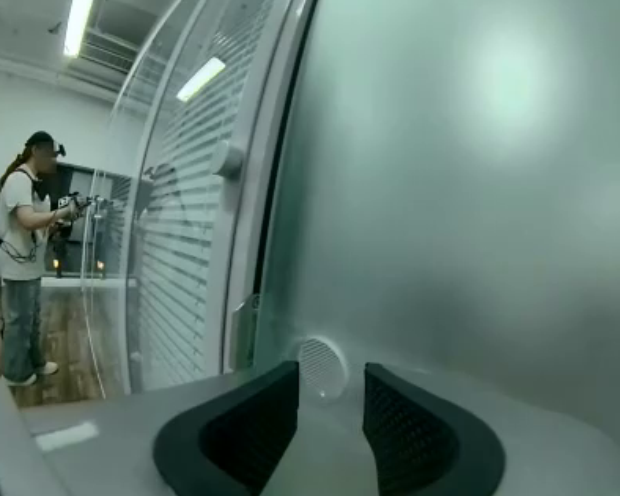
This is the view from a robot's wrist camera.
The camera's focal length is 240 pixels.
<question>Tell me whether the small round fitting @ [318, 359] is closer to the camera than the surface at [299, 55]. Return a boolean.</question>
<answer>True</answer>
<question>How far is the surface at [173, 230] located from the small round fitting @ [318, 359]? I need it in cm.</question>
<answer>I'd say 26.2 centimetres.</answer>
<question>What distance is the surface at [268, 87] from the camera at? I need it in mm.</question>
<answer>Estimated at 183 millimetres.</answer>
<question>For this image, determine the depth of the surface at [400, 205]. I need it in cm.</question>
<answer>It's roughly 11.8 centimetres from the lens.</answer>
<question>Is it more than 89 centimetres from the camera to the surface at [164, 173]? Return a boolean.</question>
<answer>False</answer>
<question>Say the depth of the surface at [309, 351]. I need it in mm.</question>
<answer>Maybe 152 millimetres.</answer>
